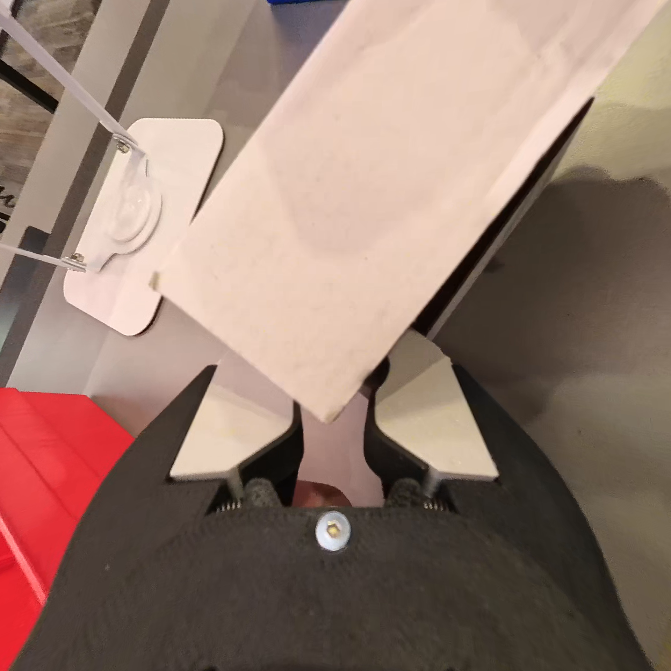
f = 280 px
(1) Which one is closer up, the spot at pixel (131, 613) or the spot at pixel (135, 273)? Tell me briefly.
Solution: Looks like the spot at pixel (131, 613).
(2) distance camera the spot at pixel (411, 430)
Tell me briefly.
Solution: I'd estimate 7.1 centimeters.
(3) How far apart, point to point, are the spot at pixel (135, 273) and the spot at pixel (654, 646)? Tell me briefly.
Solution: Somewhere around 41.8 centimeters.
(4) Please report the distance between the lens and the spot at pixel (654, 646). Tell me briefly.
Solution: The depth is 11.6 centimeters.
